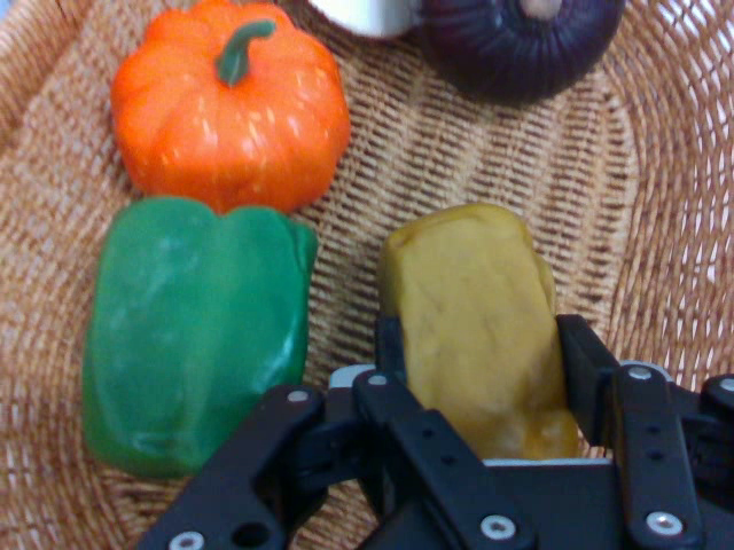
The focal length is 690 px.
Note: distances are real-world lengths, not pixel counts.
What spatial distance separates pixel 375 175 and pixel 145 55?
0.317ft

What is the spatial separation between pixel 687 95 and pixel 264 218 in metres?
0.191

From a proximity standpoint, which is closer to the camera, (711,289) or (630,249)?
(711,289)

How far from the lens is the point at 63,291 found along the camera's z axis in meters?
0.242

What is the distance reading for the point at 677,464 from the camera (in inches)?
4.22

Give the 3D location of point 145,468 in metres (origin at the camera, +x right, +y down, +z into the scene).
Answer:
(-0.059, 0.051, 0.184)

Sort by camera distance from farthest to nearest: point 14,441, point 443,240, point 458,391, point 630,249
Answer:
point 630,249 → point 14,441 → point 443,240 → point 458,391

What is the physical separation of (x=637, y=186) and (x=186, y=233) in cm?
18.5

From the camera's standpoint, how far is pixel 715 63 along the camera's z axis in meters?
0.277

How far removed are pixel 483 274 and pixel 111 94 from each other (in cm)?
14.0

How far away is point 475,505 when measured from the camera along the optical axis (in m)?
0.096

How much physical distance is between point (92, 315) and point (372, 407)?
0.093 meters

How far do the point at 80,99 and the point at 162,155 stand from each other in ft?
0.155

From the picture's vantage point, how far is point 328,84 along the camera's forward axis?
0.238m

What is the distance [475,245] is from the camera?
0.192m

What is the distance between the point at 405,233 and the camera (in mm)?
202

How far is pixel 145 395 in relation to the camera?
0.592 ft

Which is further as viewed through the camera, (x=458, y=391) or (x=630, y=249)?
(x=630, y=249)

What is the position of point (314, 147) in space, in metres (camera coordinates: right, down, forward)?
(-0.018, -0.043, 0.233)

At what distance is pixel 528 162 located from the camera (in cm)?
28.7

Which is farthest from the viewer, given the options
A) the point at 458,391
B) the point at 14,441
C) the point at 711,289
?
the point at 711,289

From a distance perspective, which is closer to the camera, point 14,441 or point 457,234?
point 457,234

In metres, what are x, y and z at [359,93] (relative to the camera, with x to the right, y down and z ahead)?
(-0.004, -0.076, 0.293)
